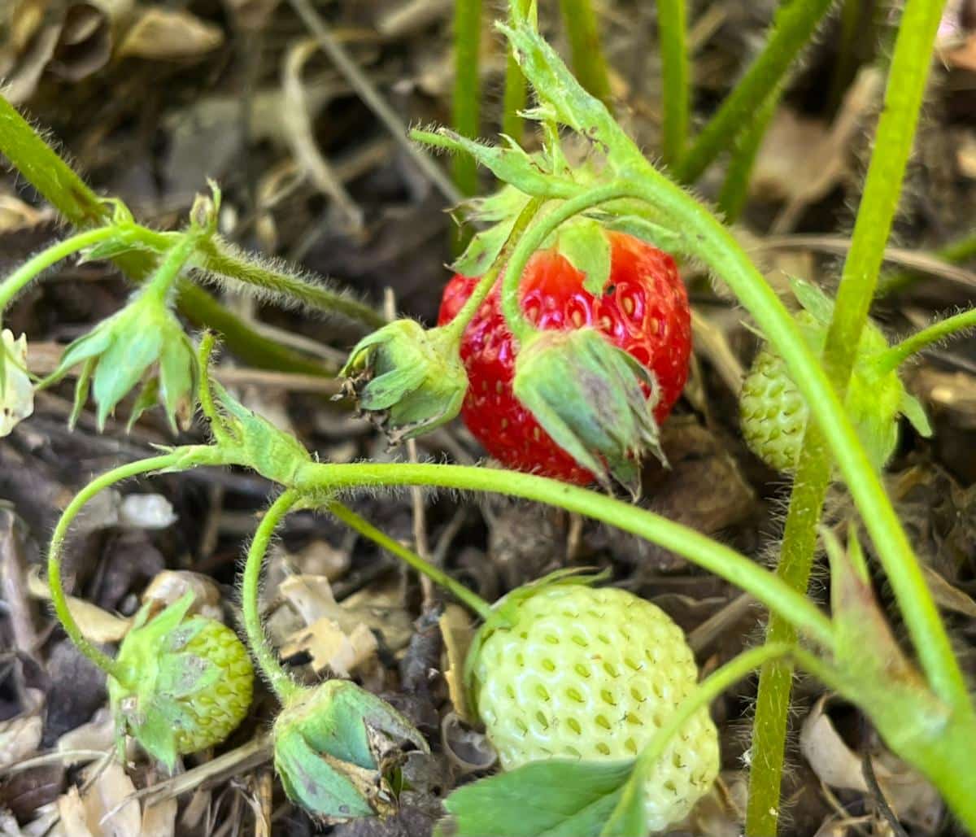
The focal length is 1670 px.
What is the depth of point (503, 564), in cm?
17.8
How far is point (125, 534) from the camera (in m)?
0.179
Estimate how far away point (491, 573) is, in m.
0.179
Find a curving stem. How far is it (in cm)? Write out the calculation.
Position in the image: (59, 547)
Edges: (69, 638), (114, 468)
Size in the image = sqrt((114 - 69)^2 + (638 - 468)^2) = 176 px
Real size ≈ 1.5 cm
Distance = focal length * real size / size in the image = 1670 * 1.5 / 176 = 14.2 cm
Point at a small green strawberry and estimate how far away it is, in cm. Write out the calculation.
Position in the image: (592, 688)
Edges: (487, 621), (717, 769)
Size in the image = sqrt((717 - 487)^2 + (769 - 621)^2) = 274 px
Real size ≈ 2.4 cm
Distance = focal length * real size / size in the image = 1670 * 2.4 / 274 = 14.6 cm
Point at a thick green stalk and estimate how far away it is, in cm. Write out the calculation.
Position in the image: (581, 505)
Edges: (308, 463), (828, 622)
Size in the image = sqrt((828 - 308)^2 + (622 - 463)^2) = 544 px
Real size ≈ 4.0 cm
Distance = focal length * real size / size in the image = 1670 * 4.0 / 544 = 12.3 cm
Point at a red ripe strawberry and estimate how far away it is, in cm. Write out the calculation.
Position in the image: (570, 307)
Edges: (463, 414), (677, 273)
Size in the image = sqrt((677 - 463)^2 + (414 - 273)^2) = 256 px
Real size ≈ 2.4 cm
Distance = focal length * real size / size in the image = 1670 * 2.4 / 256 = 15.7 cm
